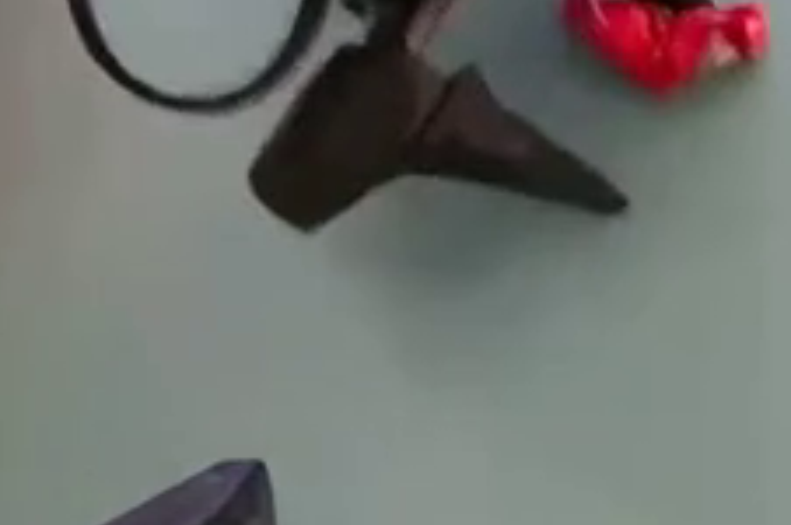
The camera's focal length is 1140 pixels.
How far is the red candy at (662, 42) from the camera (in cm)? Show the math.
Physical size ≈ 6.3 cm
Edge pixels: (570, 29), (758, 56)
Apparent size = √((758 − 570)² + (56 − 29)²) = 190 px
Depth = focal length × physical size ÷ apparent size = 1140 × 6.3 ÷ 190 = 37.8 cm
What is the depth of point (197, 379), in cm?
37.6
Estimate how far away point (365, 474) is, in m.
0.35
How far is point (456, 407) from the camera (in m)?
0.35
